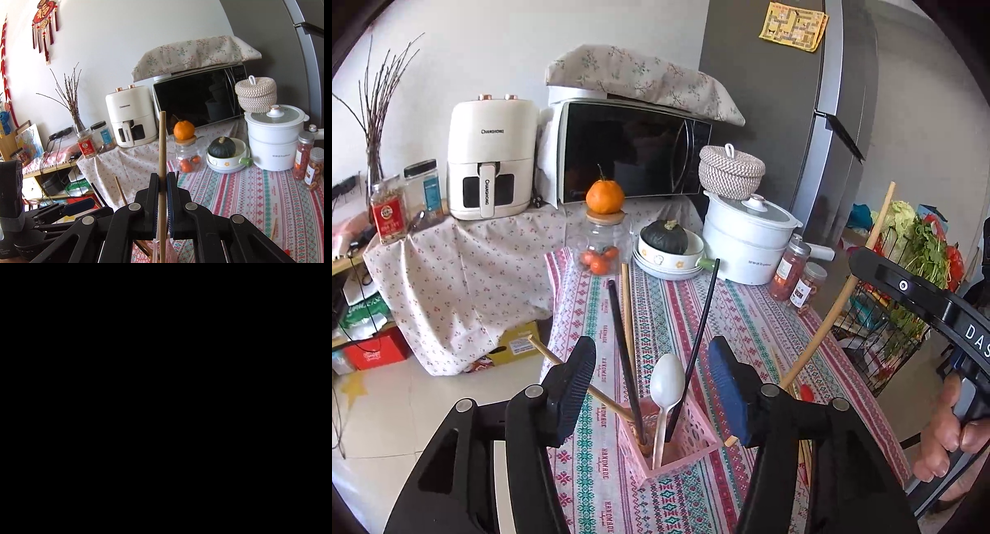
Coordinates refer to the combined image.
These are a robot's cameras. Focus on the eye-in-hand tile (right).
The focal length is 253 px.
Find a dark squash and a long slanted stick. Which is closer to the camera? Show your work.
Dark squash: pixel (665, 237), depth ≈ 53.8 cm
Long slanted stick: pixel (826, 325), depth ≈ 13.0 cm
Depths: 13.0 < 53.8
Closer to the camera: long slanted stick
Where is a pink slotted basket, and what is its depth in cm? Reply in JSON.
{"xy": [685, 447], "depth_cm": 24.2}
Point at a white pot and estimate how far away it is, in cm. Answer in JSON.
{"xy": [748, 238], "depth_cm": 52.3}
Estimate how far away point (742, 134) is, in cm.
77.5
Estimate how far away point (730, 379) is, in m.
0.083
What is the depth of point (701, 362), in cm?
39.3
